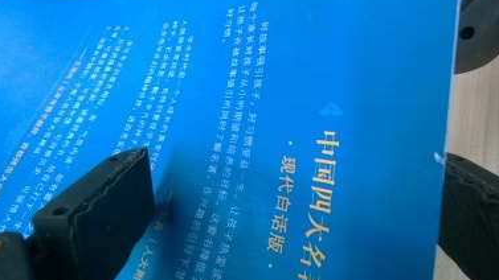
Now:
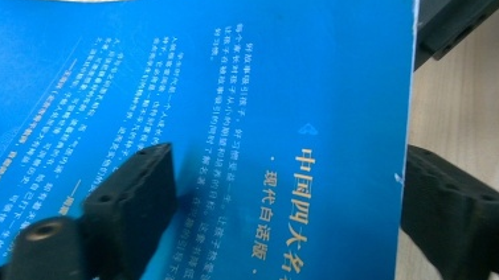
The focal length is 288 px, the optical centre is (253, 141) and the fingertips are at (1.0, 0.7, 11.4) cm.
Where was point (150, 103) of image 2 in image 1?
[159, 90]
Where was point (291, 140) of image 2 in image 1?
[311, 122]
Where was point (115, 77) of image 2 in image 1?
[124, 65]
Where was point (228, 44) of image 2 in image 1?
[241, 24]
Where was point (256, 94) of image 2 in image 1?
[272, 75]
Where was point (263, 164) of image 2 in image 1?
[280, 149]
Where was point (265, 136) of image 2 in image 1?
[280, 118]
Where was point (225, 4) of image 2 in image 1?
out of view
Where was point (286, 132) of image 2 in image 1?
[305, 114]
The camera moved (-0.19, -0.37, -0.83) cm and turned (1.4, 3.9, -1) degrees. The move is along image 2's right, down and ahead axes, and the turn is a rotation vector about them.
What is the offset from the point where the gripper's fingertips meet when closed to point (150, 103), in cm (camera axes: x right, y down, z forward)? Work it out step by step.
In image 1: (159, 90)
Lens distortion: small
Without the rotation = (159, 90) rotated by (-1.4, -3.9, 1) degrees = (138, 94)
Parallax in x = 138 - 150 = -12 px
Pixels from centre = 138 - 253 = -115 px
Depth = (focal length * move right - pixels from centre * move ahead) / parallax = (288 * (-0.19) - (-115) * (-0.83)) / (-12) = (-54.72 - 95.45) / (-12) = -150.17 / (-12) = 12.5 cm
Right of the camera = (x - centre x) * depth / focal length = (150 - 253) * 12.5 / 288 = -4.5 cm
Down from the camera = (y - centre y) * depth / focal length = (103 - 141) * 12.5 / 288 = -1.6 cm
From the fingertips = (right, down, depth) - fingertips = (-4.5, -1.6, 12.5) - (1.0, 0.7, 11.4) = (-5.5, -2.3, 1.1) cm
Is that point where the fingertips would close? no
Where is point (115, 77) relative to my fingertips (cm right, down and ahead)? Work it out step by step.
In image 1: (124, 65)
Lens distortion: small
Without the rotation = (124, 65) rotated by (-1.4, -3.9, 1) degrees = (102, 68)
Parallax in x = 102 - 115 = -13 px
Pixels from centre = 102 - 253 = -151 px
Depth = (focal length * move right - pixels from centre * move ahead) / parallax = (288 * (-0.19) - (-151) * (-0.83)) / (-13) = (-54.72 - 125.33) / (-13) = -180.05 / (-13) = 13.9 cm
Right of the camera = (x - centre x) * depth / focal length = (115 - 253) * 13.9 / 288 = -6.7 cm
Down from the camera = (y - centre y) * depth / focal length = (77 - 141) * 13.9 / 288 = -3.1 cm
From the fingertips = (right, down, depth) - fingertips = (-6.7, -3.1, 13.9) - (1.0, 0.7, 11.4) = (-7.7, -3.8, 2.5) cm
Is that point where the fingertips would close? no
